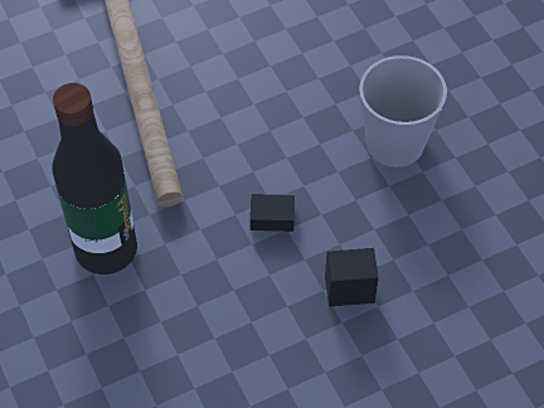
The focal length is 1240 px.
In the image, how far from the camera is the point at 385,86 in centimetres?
120.1

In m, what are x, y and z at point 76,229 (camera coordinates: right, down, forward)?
(-0.174, 0.023, 1.091)

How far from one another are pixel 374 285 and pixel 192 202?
20.5 cm

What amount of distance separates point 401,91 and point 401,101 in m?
0.01

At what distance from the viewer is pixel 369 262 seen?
1.10 metres

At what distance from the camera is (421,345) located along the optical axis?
3.644ft

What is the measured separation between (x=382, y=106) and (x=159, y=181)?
23.2 centimetres

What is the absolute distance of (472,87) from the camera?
126.7 centimetres

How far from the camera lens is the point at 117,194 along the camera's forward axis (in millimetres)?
1059

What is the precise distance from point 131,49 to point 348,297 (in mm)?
352

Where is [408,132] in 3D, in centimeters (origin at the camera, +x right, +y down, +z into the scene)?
(12.6, -6.6, 115.0)

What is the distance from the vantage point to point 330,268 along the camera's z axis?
3.599 feet

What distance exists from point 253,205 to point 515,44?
34.2 cm

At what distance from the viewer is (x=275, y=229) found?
1173mm

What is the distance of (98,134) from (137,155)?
212 millimetres

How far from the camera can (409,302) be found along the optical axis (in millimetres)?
1134

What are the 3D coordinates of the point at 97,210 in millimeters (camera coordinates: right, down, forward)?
(-150, 6, 1058)

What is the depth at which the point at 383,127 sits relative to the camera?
115.1 cm
